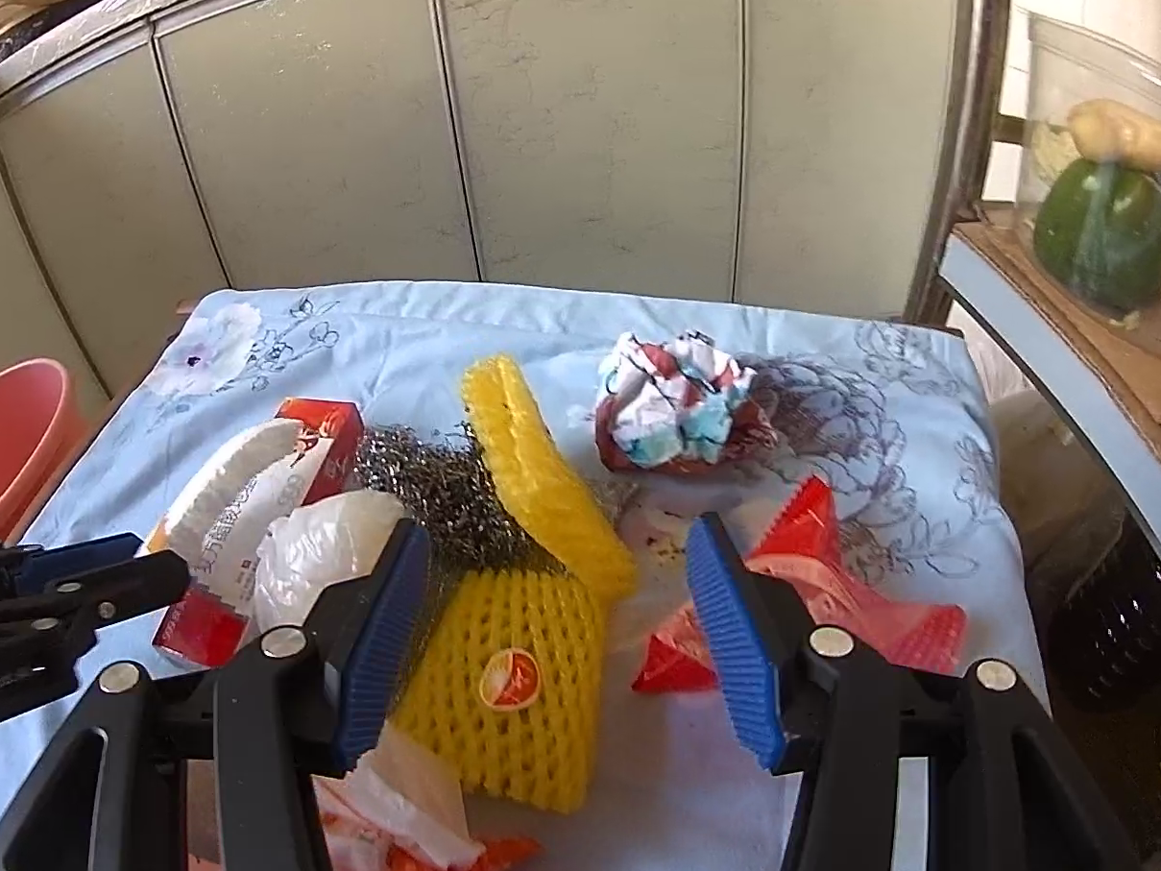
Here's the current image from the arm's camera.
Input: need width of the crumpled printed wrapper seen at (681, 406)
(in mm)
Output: ~61 millimeters
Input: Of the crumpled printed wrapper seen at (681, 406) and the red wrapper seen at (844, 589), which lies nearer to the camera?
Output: The red wrapper
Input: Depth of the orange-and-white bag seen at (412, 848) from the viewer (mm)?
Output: ~96 millimeters
